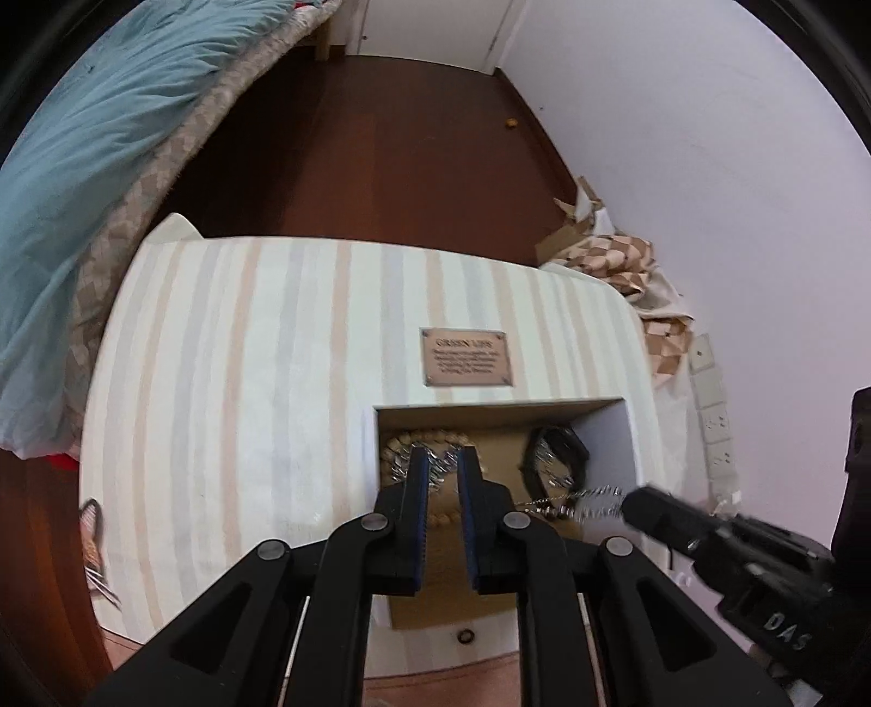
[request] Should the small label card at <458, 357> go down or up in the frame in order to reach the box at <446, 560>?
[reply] down
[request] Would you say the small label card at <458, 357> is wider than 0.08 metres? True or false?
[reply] false
